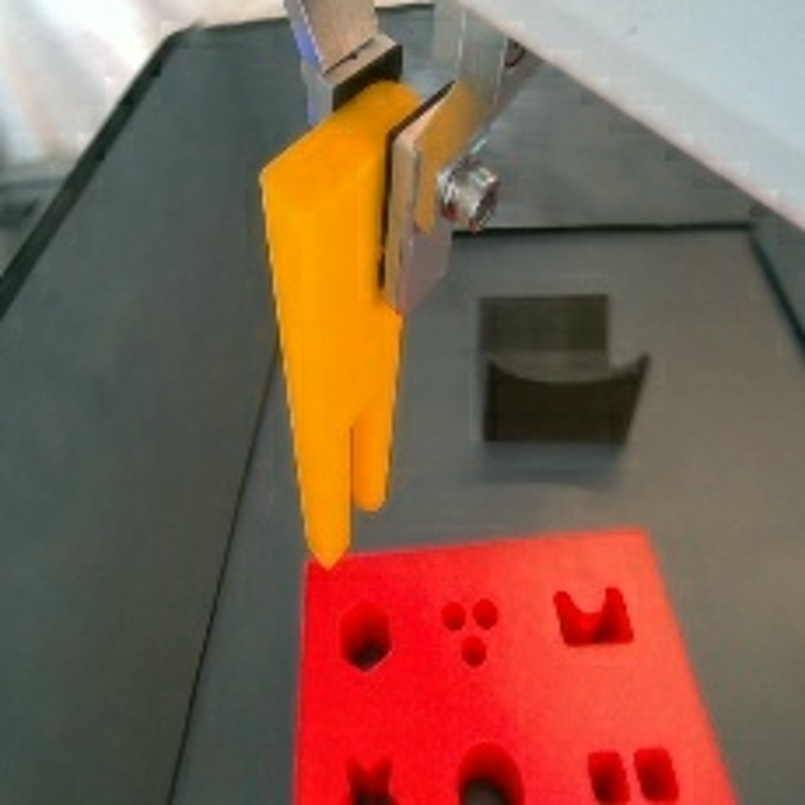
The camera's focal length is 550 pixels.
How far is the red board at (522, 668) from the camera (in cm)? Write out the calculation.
Real size ≈ 22.7 cm
Opposite edges: (302, 668), (687, 668)
Size in the image = 687 − 302 = 385 px
Distance = focal length × real size ÷ size in the image = 550 × 22.7 ÷ 385 = 32.4 cm
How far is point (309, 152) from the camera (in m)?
0.12
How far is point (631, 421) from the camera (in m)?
0.45
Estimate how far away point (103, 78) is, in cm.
86.7
